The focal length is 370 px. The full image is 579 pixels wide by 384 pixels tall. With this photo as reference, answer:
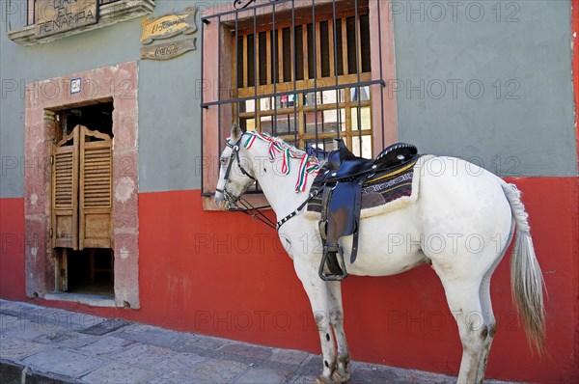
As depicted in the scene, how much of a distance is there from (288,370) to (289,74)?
302 centimetres

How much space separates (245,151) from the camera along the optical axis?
10.3 ft

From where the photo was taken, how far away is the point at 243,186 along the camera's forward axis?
3.23 m

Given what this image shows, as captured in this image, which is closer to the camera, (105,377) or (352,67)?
(105,377)

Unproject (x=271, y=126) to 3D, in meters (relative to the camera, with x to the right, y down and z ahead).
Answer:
(-0.20, -0.73, 4.20)

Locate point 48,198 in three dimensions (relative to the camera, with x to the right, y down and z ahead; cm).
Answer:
(-337, 9, 525)

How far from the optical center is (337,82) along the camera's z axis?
142 inches

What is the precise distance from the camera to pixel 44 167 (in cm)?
524

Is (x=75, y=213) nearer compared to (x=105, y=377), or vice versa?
(x=105, y=377)

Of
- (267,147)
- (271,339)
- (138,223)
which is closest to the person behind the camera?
(267,147)

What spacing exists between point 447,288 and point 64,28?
5434 millimetres

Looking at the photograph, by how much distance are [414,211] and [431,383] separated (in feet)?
5.04

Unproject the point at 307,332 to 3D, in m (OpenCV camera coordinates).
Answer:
(0.17, 1.35, 3.60)

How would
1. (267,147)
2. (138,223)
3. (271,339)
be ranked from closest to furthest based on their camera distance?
(267,147)
(271,339)
(138,223)

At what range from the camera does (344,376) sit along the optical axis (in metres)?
2.92

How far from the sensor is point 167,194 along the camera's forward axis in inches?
171

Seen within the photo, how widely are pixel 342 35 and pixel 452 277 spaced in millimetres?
2739

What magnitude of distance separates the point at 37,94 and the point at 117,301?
3176 mm

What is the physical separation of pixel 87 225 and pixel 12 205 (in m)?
1.39

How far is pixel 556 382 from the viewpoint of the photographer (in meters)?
2.84

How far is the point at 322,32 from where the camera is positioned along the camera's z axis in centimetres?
407

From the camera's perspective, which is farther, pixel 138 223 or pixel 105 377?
pixel 138 223

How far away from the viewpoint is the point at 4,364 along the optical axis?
11.2ft
